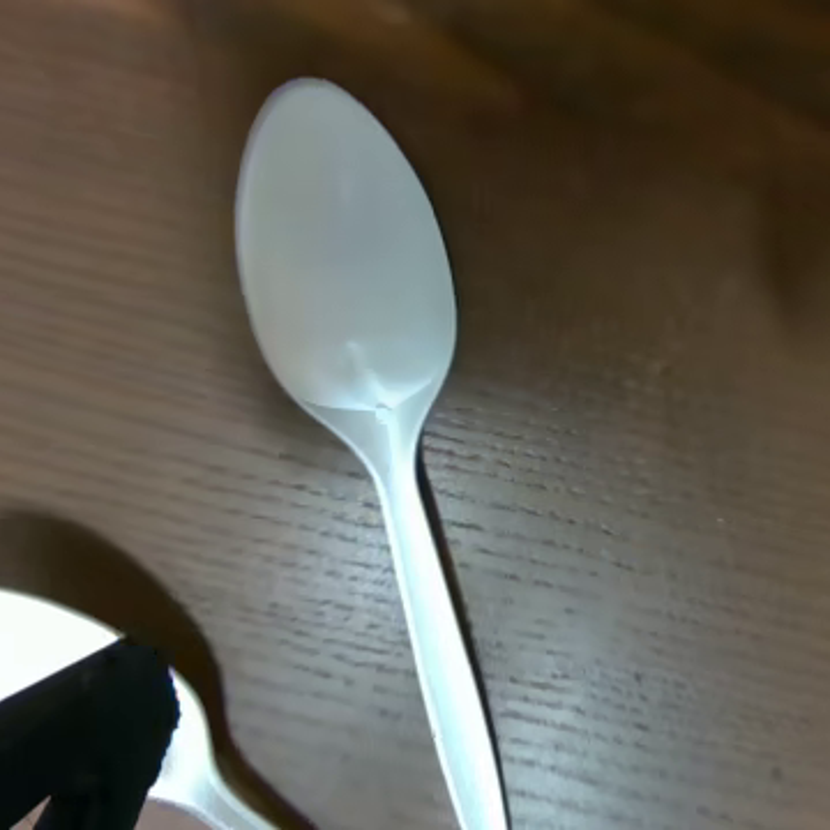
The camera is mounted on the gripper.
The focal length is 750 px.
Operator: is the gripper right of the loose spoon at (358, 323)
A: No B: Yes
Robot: B
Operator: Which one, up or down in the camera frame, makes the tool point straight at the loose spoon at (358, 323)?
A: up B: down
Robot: A
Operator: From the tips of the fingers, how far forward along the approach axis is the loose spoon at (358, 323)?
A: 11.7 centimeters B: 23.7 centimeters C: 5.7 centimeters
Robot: C
